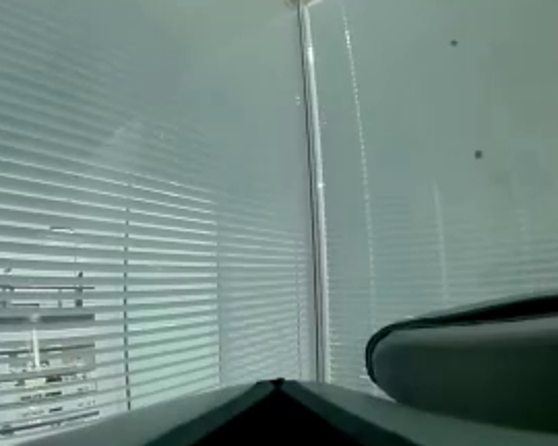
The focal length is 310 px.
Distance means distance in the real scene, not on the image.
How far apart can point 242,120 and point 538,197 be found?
2.341 feet

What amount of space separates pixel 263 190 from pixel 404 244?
387mm

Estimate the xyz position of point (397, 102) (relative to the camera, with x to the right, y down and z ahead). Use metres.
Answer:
(0.334, -0.343, 0.821)

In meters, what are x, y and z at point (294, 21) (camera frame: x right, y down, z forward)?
(0.057, -0.737, 1.030)

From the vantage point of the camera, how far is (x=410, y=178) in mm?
784

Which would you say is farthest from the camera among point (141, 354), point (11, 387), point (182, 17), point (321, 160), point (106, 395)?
point (321, 160)

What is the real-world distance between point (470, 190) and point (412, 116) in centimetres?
25.7

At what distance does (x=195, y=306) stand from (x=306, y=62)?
2.902 ft

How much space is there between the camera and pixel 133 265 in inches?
17.90

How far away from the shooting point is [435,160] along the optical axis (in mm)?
748

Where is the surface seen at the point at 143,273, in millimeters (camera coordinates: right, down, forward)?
(-215, 80, 468)

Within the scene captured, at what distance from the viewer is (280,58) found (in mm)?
907

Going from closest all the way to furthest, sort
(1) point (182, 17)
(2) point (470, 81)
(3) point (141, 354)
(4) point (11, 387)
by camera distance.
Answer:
(4) point (11, 387) → (3) point (141, 354) → (1) point (182, 17) → (2) point (470, 81)

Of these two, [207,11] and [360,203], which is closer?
[207,11]

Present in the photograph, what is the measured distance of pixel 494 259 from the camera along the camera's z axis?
0.64m

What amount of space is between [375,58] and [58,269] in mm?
961

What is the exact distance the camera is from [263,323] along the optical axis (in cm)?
69.0

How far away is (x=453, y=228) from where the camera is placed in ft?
2.31

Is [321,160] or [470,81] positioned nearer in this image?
[470,81]

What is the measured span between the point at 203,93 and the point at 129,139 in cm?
22.0

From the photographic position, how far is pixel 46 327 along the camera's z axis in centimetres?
33.4

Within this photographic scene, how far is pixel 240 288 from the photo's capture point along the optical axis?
0.65m

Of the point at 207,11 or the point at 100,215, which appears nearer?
the point at 100,215
